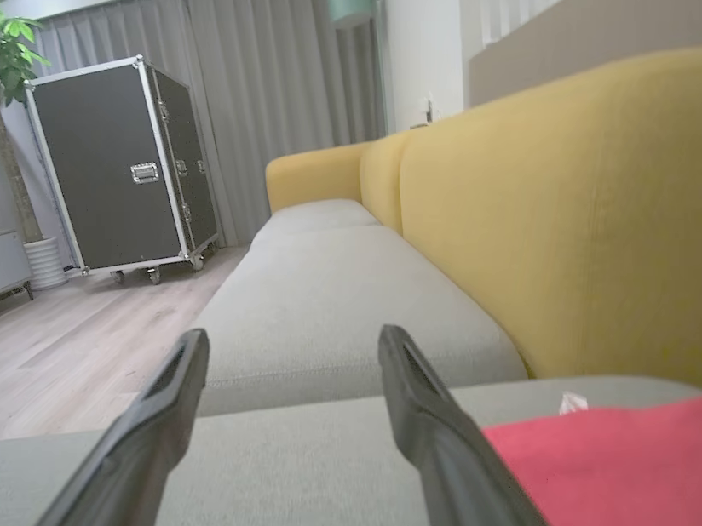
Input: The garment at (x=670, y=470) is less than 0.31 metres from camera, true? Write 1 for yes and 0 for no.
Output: 1
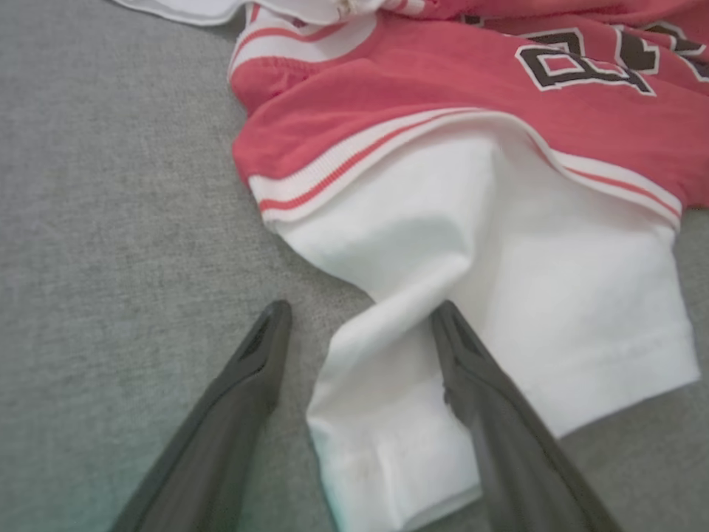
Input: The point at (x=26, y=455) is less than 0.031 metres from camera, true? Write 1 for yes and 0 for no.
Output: 0
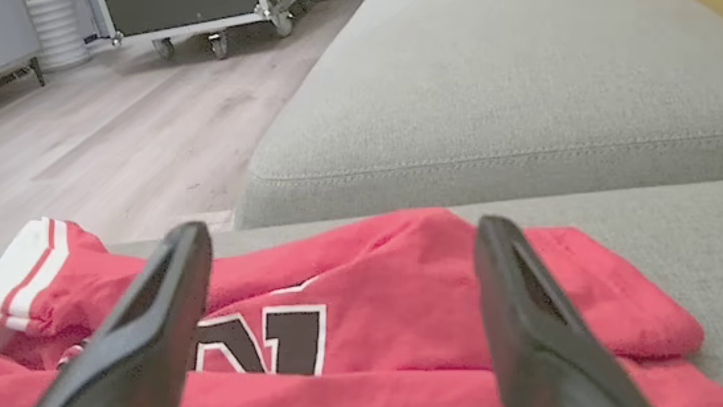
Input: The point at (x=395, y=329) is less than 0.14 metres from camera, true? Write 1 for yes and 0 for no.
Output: 0
